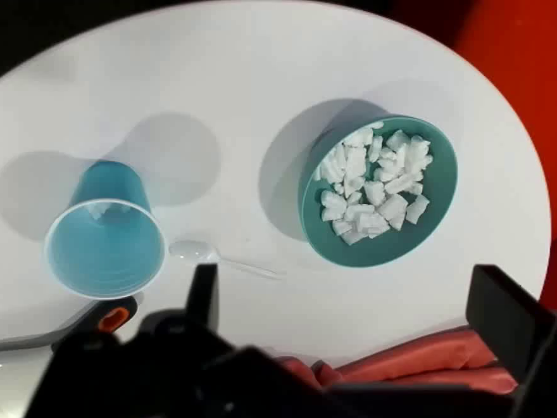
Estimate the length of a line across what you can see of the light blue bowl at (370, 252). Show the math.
True span ≈ 16.6 cm
Edge pixels: (299, 204), (456, 178)
Span in pixels = √((456 − 299)² + (204 − 178)²) = 159 px
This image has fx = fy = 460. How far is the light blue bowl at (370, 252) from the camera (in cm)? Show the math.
Depth = focal length × true span / span in pixels = 460 × 16.6 / 159 = 48.0 cm
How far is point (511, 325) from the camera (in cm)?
13.4
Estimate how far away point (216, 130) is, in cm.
46.2
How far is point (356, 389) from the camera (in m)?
0.097
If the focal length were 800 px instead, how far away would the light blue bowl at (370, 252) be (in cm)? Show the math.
Depth = focal length × true span / span in pixels = 800 × 16.6 / 159 = 83.5 cm
